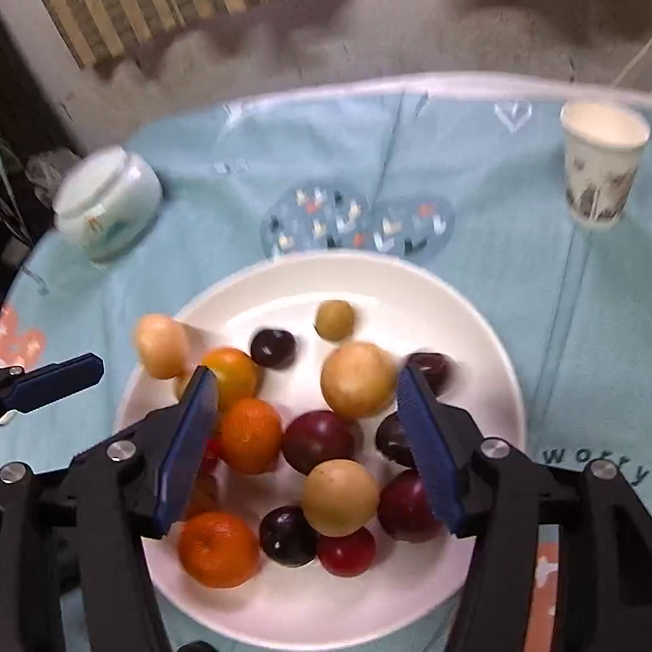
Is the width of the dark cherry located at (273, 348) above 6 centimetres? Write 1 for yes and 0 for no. 0
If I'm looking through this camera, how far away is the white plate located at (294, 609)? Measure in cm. 15.4 centimetres
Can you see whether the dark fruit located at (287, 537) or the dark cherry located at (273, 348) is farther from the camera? the dark cherry
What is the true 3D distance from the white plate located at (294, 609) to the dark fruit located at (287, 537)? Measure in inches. 2.0 inches
